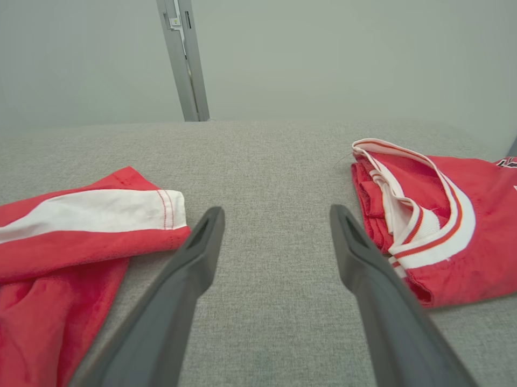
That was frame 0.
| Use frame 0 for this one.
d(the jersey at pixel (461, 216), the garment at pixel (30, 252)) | 0.29m |
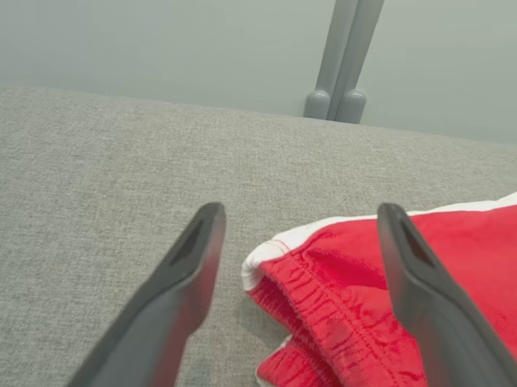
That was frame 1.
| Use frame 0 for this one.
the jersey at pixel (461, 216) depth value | 0.19m |
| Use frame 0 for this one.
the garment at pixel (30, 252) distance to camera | 0.16m |
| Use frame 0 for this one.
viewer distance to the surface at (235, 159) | 0.31m |
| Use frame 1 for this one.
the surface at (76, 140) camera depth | 0.26m |
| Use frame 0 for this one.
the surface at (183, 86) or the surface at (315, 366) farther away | the surface at (183, 86) |
